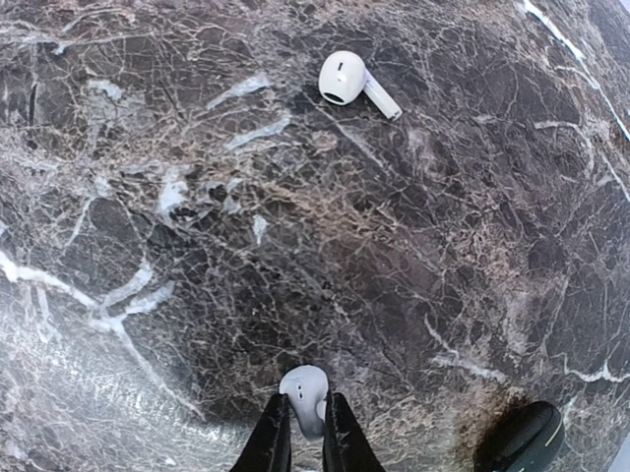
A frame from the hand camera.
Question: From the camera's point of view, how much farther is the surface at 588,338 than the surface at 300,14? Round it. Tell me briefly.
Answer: That's about 3 cm.

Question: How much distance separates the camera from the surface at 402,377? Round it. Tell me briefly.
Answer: Its depth is about 12 cm.

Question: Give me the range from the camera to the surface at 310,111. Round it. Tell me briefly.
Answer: 11 cm from the camera.

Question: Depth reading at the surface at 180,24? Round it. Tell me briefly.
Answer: It's 10 cm away.

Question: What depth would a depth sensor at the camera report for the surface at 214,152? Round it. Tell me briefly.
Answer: Somewhere near 10 cm.

